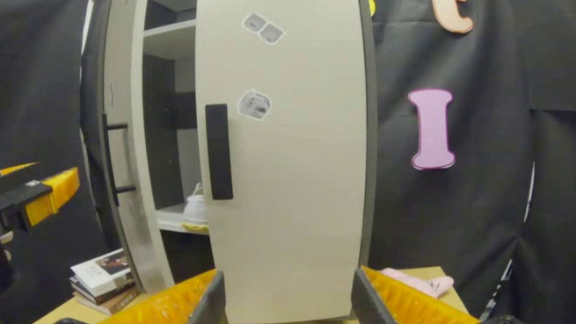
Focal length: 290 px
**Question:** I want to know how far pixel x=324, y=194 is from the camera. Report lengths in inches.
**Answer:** The depth is 16.7 inches.

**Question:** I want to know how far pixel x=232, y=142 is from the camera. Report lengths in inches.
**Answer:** The depth is 15.5 inches.

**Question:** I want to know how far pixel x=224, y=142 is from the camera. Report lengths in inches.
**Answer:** The depth is 14.9 inches.

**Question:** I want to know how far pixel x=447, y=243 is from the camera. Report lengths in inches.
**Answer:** The depth is 36.9 inches.

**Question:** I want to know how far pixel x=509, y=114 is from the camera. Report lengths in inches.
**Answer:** The depth is 30.9 inches.

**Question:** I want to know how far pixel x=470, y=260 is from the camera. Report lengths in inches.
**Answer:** The depth is 36.2 inches.

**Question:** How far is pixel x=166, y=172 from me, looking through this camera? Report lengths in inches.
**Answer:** Maybe 28.0 inches.

